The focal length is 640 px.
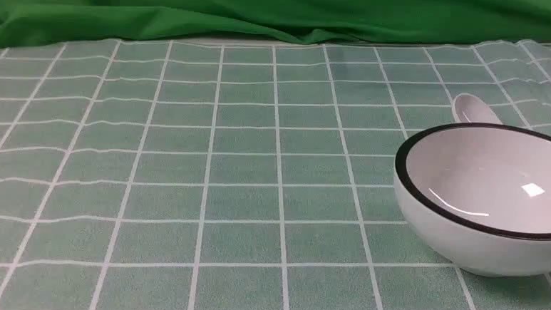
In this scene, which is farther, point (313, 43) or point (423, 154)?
point (313, 43)

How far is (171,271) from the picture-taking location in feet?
1.14

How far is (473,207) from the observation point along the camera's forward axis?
36.6 centimetres

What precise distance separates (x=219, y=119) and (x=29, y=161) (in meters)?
0.14

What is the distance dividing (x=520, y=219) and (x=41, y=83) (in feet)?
1.29

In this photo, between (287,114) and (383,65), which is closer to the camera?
(287,114)

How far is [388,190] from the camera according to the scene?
0.42 m

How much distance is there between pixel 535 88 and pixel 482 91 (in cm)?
4.7

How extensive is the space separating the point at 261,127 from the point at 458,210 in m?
0.18

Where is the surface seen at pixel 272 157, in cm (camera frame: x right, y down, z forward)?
(-0.2, 0.2, 45.2)

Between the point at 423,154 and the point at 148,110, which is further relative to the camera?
the point at 148,110

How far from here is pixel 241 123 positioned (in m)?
0.49

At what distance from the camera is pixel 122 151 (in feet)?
1.50

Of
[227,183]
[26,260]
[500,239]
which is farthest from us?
[227,183]

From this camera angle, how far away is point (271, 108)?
51.6 centimetres

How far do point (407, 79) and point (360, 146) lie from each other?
0.408ft

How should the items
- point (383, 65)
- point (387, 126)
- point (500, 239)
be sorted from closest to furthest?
point (500, 239) < point (387, 126) < point (383, 65)

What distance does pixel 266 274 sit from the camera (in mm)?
346

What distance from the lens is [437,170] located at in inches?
14.51

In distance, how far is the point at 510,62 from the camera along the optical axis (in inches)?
23.28

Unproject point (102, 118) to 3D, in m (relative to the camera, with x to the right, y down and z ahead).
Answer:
(-0.130, -0.027, 0.497)

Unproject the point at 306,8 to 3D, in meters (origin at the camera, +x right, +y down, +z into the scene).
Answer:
(0.031, -0.142, 0.636)
